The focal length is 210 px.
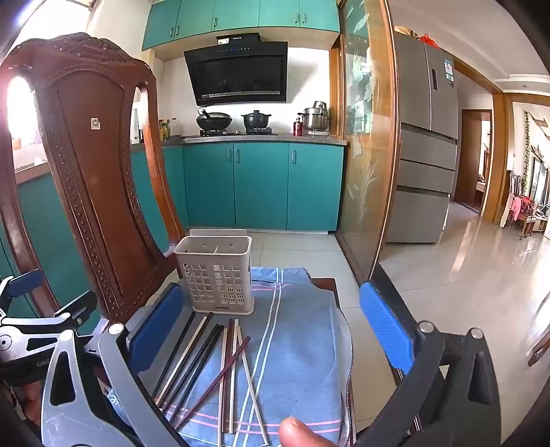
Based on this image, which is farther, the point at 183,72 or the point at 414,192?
the point at 183,72

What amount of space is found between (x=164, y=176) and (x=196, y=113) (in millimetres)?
1764

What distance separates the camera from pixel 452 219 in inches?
86.34

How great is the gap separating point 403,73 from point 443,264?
1521 mm

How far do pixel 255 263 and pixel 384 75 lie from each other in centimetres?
132.7

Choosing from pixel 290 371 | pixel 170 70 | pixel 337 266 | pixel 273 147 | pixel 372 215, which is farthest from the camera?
pixel 170 70

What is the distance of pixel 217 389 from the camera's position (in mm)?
248

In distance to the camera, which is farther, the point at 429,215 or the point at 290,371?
the point at 429,215

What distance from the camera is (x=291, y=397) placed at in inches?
9.34

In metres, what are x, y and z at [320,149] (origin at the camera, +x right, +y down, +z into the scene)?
(0.363, -0.547, 1.477)

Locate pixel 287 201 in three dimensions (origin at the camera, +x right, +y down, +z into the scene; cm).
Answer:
(12.4, -16.7, 163.8)

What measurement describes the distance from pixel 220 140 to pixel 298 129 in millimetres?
770

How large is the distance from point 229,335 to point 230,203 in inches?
54.38

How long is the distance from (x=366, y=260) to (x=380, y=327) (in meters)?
1.123

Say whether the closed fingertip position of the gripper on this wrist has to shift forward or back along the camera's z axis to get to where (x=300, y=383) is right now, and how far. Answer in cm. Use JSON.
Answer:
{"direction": "forward", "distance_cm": 13.0}

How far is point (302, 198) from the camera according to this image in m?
1.625

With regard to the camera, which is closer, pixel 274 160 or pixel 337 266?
pixel 337 266

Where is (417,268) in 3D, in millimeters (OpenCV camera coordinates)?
(1057, 329, 1245)

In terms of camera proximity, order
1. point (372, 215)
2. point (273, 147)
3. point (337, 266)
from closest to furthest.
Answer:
point (372, 215) < point (337, 266) < point (273, 147)

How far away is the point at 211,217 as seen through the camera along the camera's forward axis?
171.4cm

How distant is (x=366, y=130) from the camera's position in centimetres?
108.3

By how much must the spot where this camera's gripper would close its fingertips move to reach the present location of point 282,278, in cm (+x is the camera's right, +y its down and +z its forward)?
(2.5, 9.9, 37.6)

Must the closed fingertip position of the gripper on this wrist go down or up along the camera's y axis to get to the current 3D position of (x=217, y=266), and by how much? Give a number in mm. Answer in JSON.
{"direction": "down", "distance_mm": 42}

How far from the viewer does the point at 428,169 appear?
1.302 m

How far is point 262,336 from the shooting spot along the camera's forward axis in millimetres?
359

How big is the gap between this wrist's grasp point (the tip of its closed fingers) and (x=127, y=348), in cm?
9.3

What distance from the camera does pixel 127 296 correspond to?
0.979 ft
